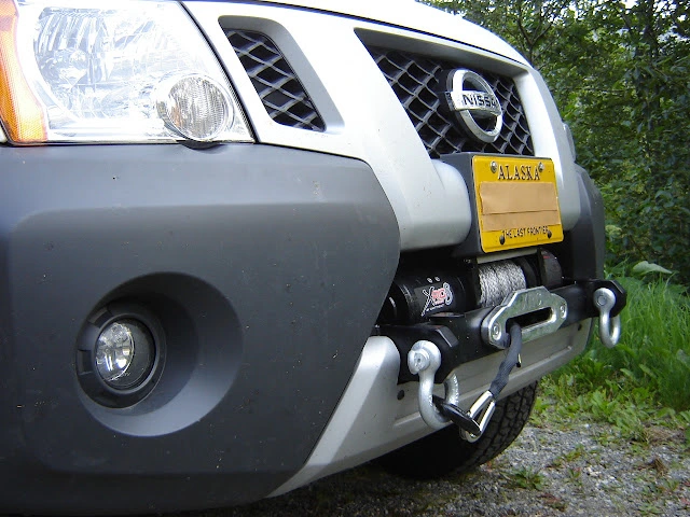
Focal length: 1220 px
> If I'm looking through this camera, how far away is the yellow license plate at (516,201)? Use a full sentence.
The range from the camera to the yellow license plate at (516,201) is 2.02 meters.
> Check whether the distance from the camera to the spot at (232,411) is below 0.8 meters. Yes or no?
No.
> In this picture, how far from the camera is the grille badge at (474,105)? Use a full sentence.
The grille badge at (474,105) lies at roughly 2.07 meters from the camera.
